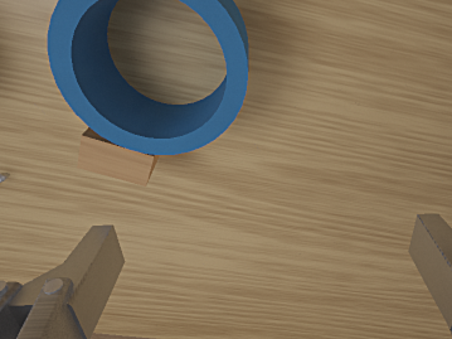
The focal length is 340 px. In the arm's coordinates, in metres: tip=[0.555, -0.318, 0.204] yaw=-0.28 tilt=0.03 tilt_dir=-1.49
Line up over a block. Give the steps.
Block: pixel (113, 159)
Where the gripper would land: (258, 98)
Offset right in the picture ≈ -0.090 m
Offset up in the picture ≈ -0.022 m
Picture right, in the arm's axes = (cos(yaw), sin(yaw)) = (cos(-0.28), sin(-0.28)) = (0.961, -0.276)
Picture up, in the arm's axes = (-sin(yaw), cos(yaw)) = (0.276, 0.961)
Move = offset right * picture right + offset up * picture up = -0.090 * (0.961, -0.276) + (-0.022) * (0.276, 0.961) = (-0.093, 0.004) m
New position = tip + move = (0.555, -0.318) + (-0.093, 0.004) = (0.462, -0.314) m
Distance to move = sqrt((-0.093)^2 + 0.004^2) = 0.093 m
Lined up to begin with (within 0.02 m)? 0.093 >= 0.02, so no
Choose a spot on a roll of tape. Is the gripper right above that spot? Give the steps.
Roll of tape: pixel (103, 82)
Where the gripper would land: (258, 98)
Offset right in the picture ≈ -0.090 m
Offset up in the picture ≈ 0.023 m
Picture right, in the arm's axes = (cos(yaw), sin(yaw)) = (cos(-0.28), sin(-0.28)) = (0.961, -0.276)
Picture up, in the arm's axes = (-sin(yaw), cos(yaw)) = (0.276, 0.961)
Move = offset right * picture right + offset up * picture up = -0.090 * (0.961, -0.276) + 0.023 * (0.276, 0.961) = (-0.080, 0.047) m
New position = tip + move = (0.555, -0.318) + (-0.080, 0.047) = (0.475, -0.271) m
Distance to move = sqrt((-0.080)^2 + 0.047^2) = 0.093 m
Lined up (within 0.02 m)? 0.093 >= 0.02, so no
